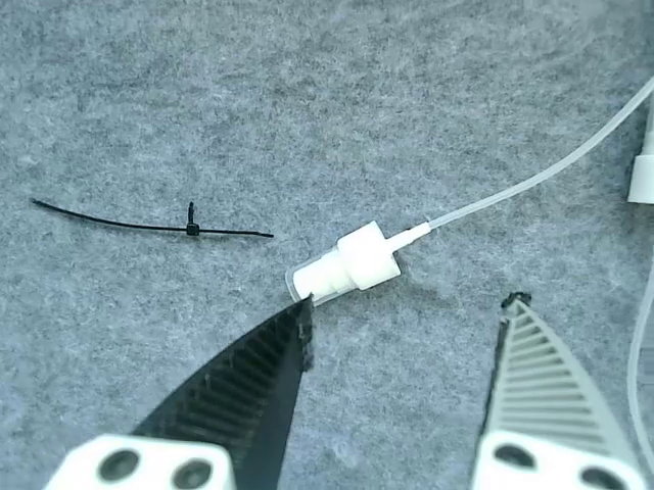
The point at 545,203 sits 0.178 m from the camera.
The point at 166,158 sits 0.194 m from the camera.
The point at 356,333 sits 0.193 m from the camera.
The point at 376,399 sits 0.195 m from the camera.
